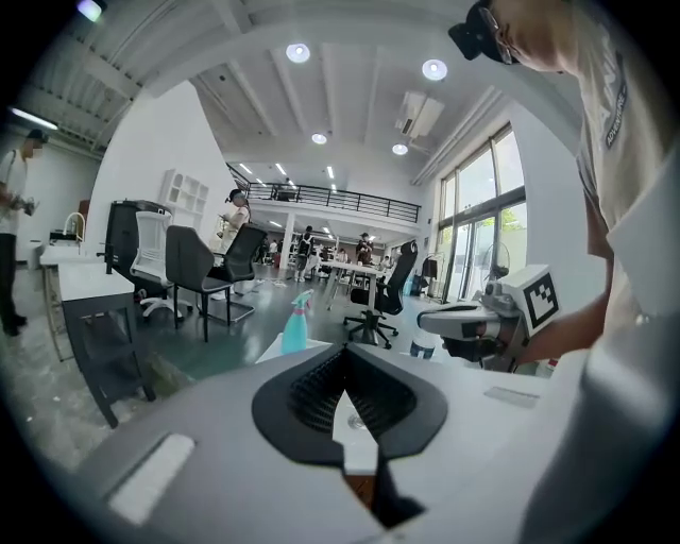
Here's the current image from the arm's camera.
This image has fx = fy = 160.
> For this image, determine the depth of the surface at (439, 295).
4.45 m
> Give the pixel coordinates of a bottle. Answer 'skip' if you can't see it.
(295, 325)
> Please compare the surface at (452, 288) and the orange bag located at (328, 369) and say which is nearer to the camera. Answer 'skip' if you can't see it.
skip
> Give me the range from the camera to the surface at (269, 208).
5.74 m
